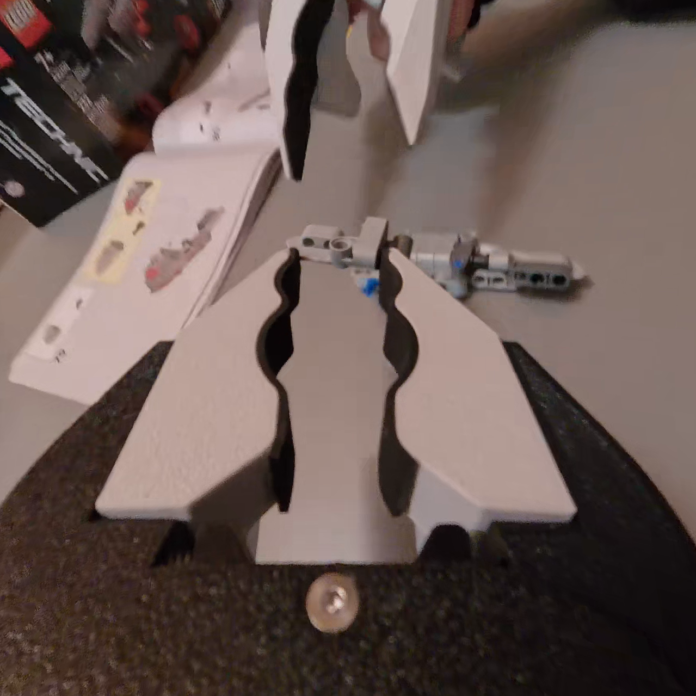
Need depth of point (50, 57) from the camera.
About 10.8 inches.

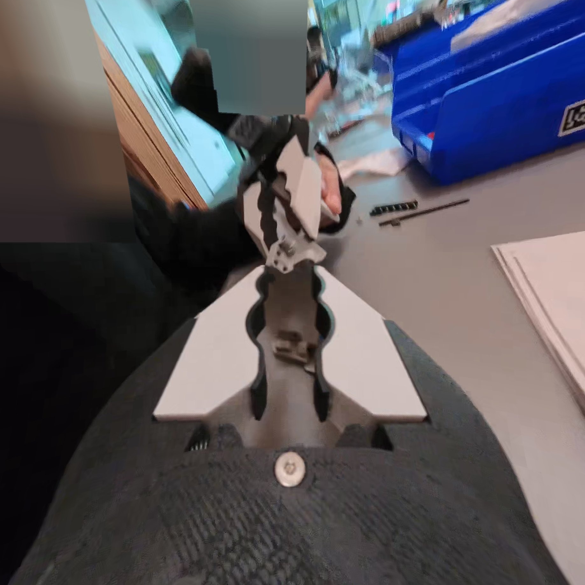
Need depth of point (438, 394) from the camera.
About 2.7 inches.

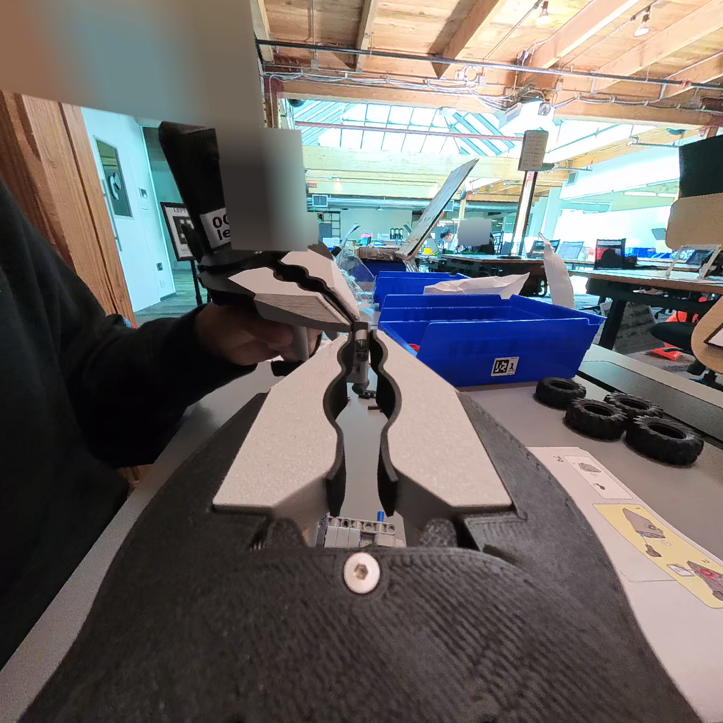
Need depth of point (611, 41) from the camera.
About 145.1 inches.

